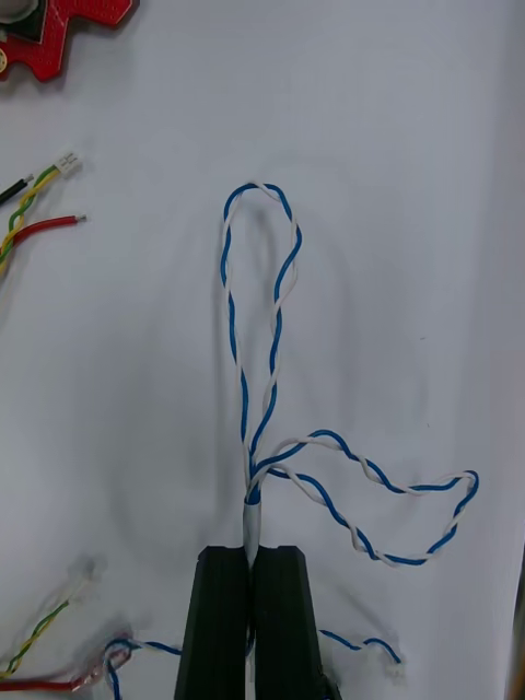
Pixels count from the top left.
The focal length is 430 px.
Query: Find the real distance, not the image one, between the surface at 351,351 and the surface at 467,616. In inches, please.
Result: 4 inches
Query: Work out how far the surface at 264,470 is from the camera's viewpoint. In inches, please.
Result: 5 inches
Query: Give me the depth of the surface at 406,357. In inches, please.
Result: 5 inches
Query: Estimate the camera's range to the surface at 467,616. In inches, please.
Result: 5 inches
Query: Distance between the surface at 453,183 and the surface at 406,357 please
In inches, please.
Result: 2 inches
Query: What's the depth to the surface at 337,436 (inches)?
Result: 5 inches
